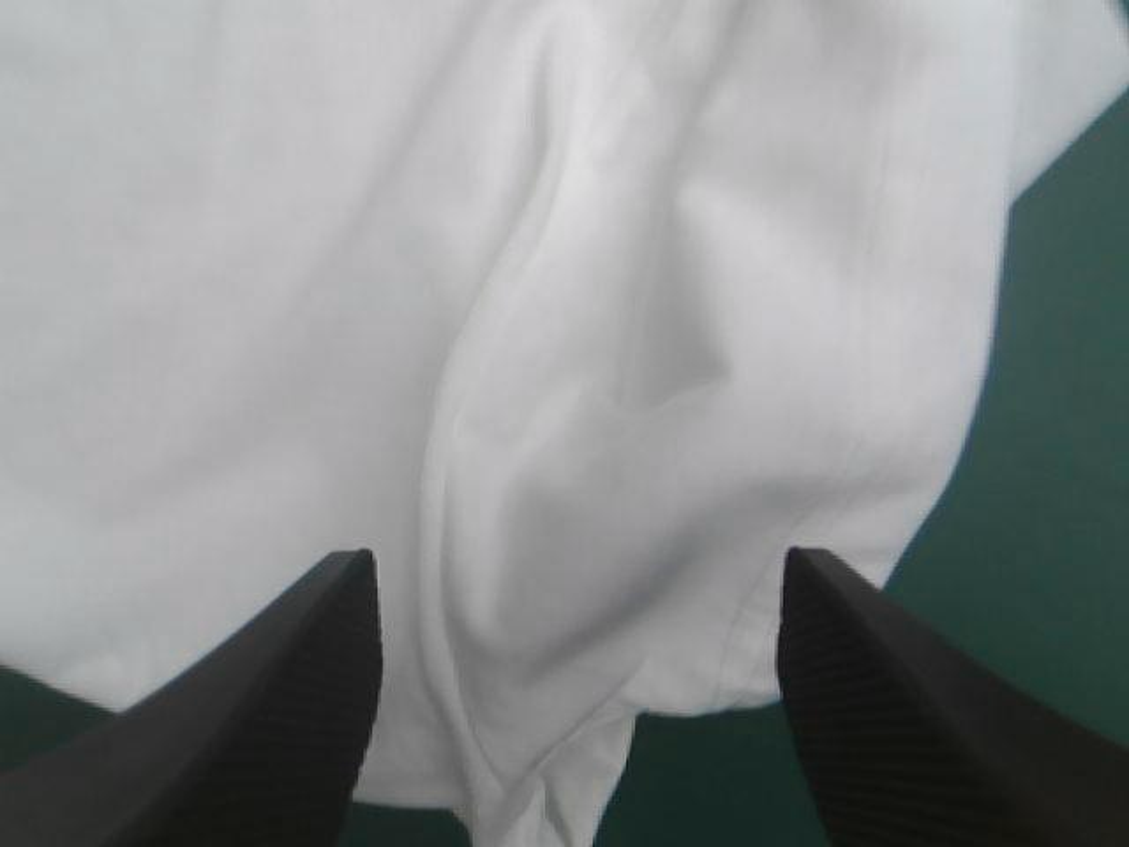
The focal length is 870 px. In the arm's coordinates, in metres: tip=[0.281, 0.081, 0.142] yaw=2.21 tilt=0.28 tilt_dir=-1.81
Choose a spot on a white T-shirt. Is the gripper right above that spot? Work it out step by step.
White T-shirt: pixel (574, 307)
Spot straight below the gripper: (622, 488)
Offset right in the image ≈ -0.011 m
Offset up in the image ≈ 0.038 m
Image right, in the arm's axes = (cos(yaw), sin(yaw)) = (cos(2.21), sin(2.21)) = (-0.597, 0.803)
Image up, in the arm's axes = (-sin(yaw), cos(yaw)) = (-0.803, -0.597)
Move = offset right * image right + offset up * image up = -0.011 * (-0.597, 0.803) + 0.038 * (-0.803, -0.597) = (-0.024, -0.032) m
Goal = tip + move = (0.281, 0.081) + (-0.024, -0.032) = (0.257, 0.049) m
Distance to move = sqrt((-0.024)^2 + (-0.032)^2) = 0.040 m
Lined up (within 0.02 m)? 0.040 >= 0.02, so no
